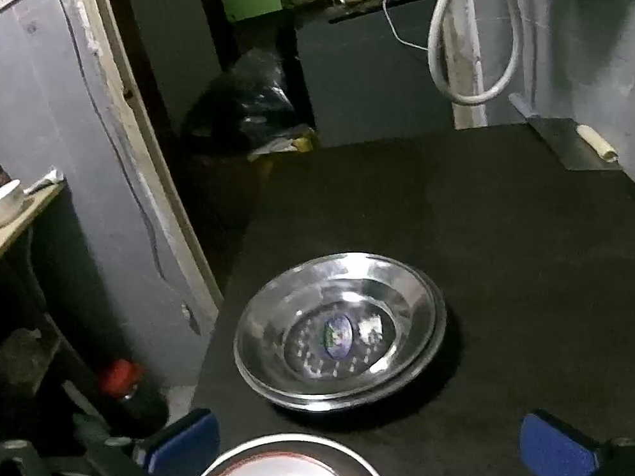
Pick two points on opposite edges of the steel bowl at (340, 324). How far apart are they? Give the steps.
Actual size ≈ 16.4 cm
Opposite edges: (234, 353), (442, 301)
Size in pixels = √((442 - 234)² + (353 - 301)²) = 214 px
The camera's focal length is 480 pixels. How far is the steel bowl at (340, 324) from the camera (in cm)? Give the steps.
Depth = focal length · actual size / size in pixels = 480 · 16.4 / 214 = 36.8 cm
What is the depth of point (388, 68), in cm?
118.3
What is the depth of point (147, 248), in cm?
108.7
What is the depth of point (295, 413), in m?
0.336
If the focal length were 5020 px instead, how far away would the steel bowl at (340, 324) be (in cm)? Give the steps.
Depth = focal length · actual size / size in pixels = 5020 · 16.4 / 214 = 384.7 cm
